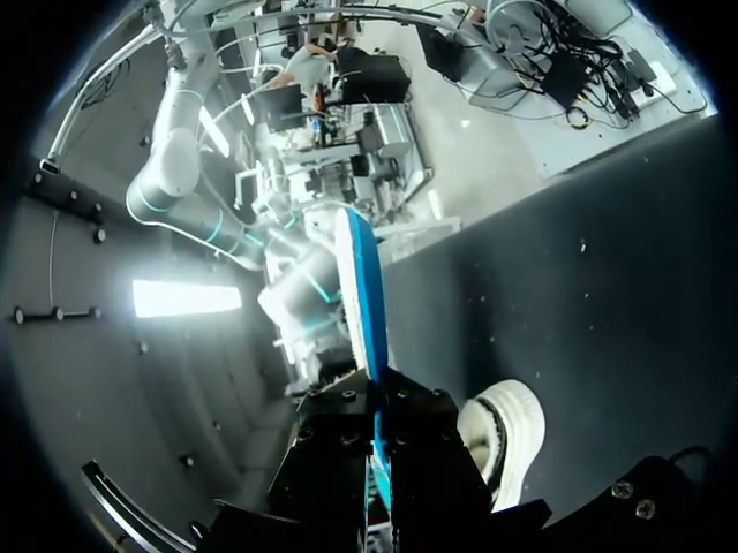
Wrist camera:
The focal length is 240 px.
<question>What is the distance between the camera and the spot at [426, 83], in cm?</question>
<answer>126.9 centimeters</answer>
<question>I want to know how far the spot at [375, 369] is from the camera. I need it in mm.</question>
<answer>98 millimeters</answer>
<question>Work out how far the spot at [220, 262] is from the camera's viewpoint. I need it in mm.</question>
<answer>3758 millimeters</answer>
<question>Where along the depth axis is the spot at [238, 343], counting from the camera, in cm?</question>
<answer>409.1 centimeters</answer>
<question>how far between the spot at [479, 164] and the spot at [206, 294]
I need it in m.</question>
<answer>2.770 meters</answer>
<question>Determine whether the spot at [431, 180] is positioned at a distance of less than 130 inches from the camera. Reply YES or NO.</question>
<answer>YES</answer>
